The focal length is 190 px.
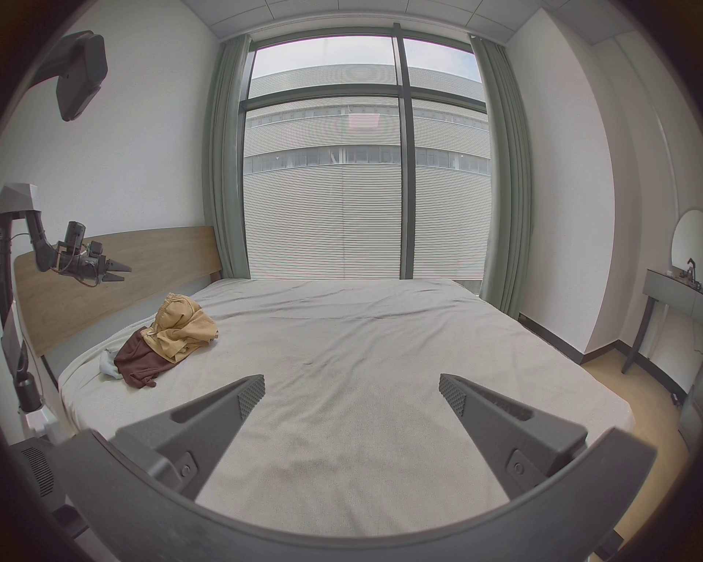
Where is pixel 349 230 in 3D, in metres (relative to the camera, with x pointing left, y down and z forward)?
(0.011, -0.424, 1.550)

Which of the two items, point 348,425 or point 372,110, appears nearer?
point 348,425

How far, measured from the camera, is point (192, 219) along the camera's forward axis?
1230 millimetres

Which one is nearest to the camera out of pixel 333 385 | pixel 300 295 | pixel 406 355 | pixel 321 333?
pixel 333 385

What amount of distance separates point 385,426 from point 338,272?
1.368m

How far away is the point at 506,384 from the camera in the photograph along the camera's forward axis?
0.374 metres

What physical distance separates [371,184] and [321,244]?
64.6 cm

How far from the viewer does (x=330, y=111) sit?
129.3cm

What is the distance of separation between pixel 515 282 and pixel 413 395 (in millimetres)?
1596

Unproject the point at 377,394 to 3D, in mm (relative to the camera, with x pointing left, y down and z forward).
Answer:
(-63, 273, 414)

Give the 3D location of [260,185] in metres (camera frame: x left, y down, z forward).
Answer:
(0.794, -0.842, 1.456)

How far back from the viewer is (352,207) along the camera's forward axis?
4.928 ft

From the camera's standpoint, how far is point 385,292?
117.0 cm

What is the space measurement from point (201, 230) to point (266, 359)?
4.399 feet

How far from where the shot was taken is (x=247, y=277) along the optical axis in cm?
154.4

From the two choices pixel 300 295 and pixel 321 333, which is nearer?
pixel 321 333

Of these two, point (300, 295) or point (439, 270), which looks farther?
point (439, 270)

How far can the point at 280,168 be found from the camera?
4.659ft

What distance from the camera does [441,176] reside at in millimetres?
1321

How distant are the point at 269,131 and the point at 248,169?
39.4cm

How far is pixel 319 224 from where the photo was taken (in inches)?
60.46

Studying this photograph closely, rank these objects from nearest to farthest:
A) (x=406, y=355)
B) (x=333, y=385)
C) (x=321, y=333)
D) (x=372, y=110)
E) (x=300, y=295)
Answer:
(x=333, y=385)
(x=406, y=355)
(x=321, y=333)
(x=300, y=295)
(x=372, y=110)

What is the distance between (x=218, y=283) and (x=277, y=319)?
0.940 m
